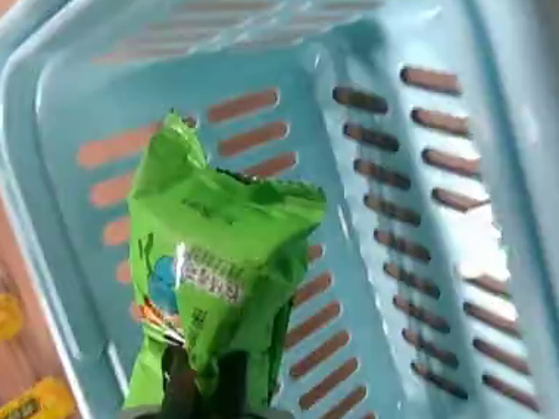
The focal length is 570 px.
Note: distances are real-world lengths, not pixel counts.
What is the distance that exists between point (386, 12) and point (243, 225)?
0.590ft

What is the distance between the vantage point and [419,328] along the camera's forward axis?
1.146 ft

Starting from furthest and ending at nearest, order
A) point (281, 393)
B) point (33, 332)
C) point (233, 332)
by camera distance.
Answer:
point (33, 332) → point (281, 393) → point (233, 332)

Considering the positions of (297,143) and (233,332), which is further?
(297,143)

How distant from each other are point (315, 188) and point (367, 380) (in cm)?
24.3

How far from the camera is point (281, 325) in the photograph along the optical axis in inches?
5.87

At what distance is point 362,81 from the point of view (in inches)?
12.24

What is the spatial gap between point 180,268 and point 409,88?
0.644 ft

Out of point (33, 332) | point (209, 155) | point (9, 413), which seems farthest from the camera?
point (33, 332)

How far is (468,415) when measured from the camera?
0.347 meters

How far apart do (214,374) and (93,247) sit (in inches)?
5.53

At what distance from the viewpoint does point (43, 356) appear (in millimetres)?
882

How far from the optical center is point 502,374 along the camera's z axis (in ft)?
1.053

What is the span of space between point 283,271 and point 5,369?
3.625ft

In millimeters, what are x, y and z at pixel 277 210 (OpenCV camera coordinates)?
(-1, 0, 145)

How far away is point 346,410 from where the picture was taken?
354 mm

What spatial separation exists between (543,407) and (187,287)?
77 millimetres

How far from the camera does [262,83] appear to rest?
313mm

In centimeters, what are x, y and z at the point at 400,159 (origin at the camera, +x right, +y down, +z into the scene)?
(6.6, -2.8, 31.4)

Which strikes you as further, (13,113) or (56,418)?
(56,418)

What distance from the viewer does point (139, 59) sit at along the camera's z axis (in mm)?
237

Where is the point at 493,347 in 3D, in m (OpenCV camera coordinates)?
(0.115, 0.074, 0.318)

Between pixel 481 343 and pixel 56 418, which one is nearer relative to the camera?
pixel 481 343
